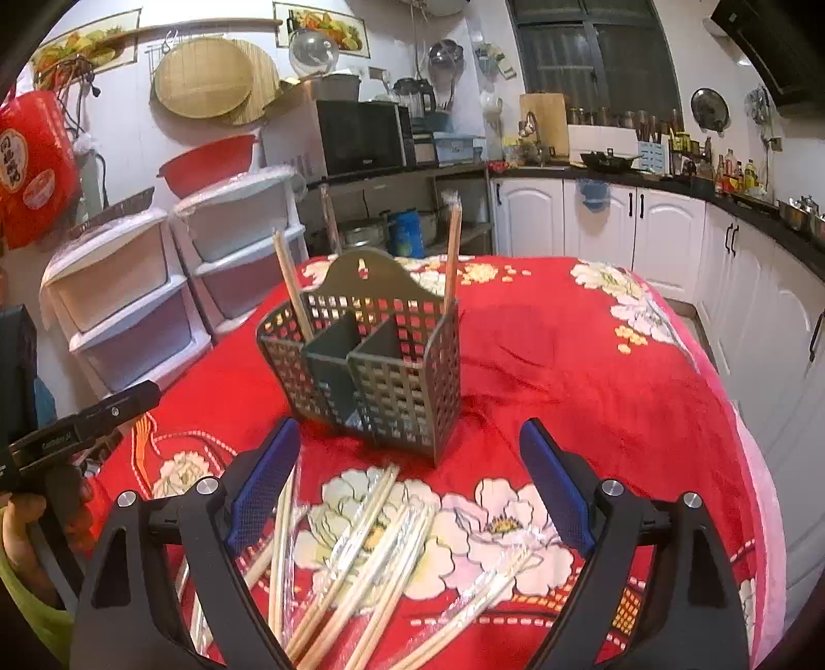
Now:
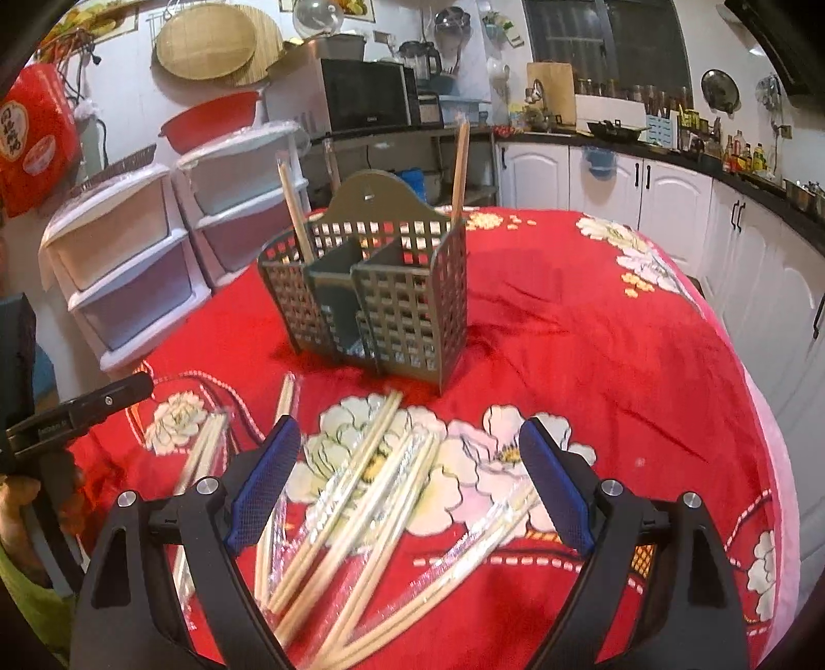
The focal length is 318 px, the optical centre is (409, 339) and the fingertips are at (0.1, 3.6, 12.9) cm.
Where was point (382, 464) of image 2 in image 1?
[381, 534]
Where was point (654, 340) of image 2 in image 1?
[644, 400]
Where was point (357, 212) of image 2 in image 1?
[352, 287]
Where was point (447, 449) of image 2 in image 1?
[441, 521]
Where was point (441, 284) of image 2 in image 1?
[434, 373]
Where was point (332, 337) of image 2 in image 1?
[331, 410]
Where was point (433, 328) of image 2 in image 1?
[427, 411]
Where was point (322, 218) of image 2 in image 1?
[318, 289]
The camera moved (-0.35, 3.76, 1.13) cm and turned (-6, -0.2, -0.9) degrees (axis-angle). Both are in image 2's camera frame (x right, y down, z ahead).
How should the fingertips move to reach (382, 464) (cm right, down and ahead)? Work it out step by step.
Match in image 1: (381, 534)
Lens distortion: too large to triangulate
Estimated depth ≈ 20.7 cm
Right of the camera ≈ -1.9 cm
Down from the camera ≈ 8.6 cm
Offset = (right, down, depth) − fingertips = (-1.9, 8.6, 20.7) − (0.1, 3.6, 12.9) = (-2.0, 5.0, 7.8) cm
Would closing now pinch that exact spot? no
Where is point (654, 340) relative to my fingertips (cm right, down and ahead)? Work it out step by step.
Match in image 1: (644, 400)
Lens distortion: too large to triangulate
Estimated depth ≈ 24.1 cm
Right of the camera ≈ 23.8 cm
Down from the camera ≈ 0.1 cm
Offset = (right, down, depth) − fingertips = (23.8, 0.1, 24.1) − (0.1, 3.6, 12.9) = (23.7, -3.5, 11.2) cm
Would closing now pinch that exact spot? no
